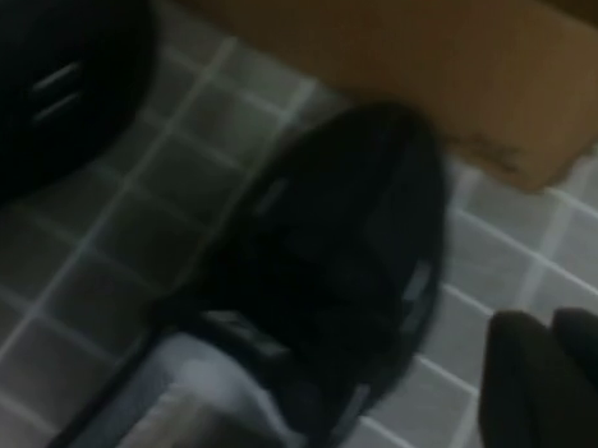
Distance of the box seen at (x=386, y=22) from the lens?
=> The camera is 34.6cm from the box seen at (x=386, y=22).
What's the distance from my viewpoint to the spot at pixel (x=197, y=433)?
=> Looks like 32.6cm.
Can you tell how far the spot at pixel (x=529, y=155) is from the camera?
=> The camera is 36.5cm from the spot at pixel (x=529, y=155).
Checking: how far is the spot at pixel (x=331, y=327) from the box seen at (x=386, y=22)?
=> Close to 14.4cm.
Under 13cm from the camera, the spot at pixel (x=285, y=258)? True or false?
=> false
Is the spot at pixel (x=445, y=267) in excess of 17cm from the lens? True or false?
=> true
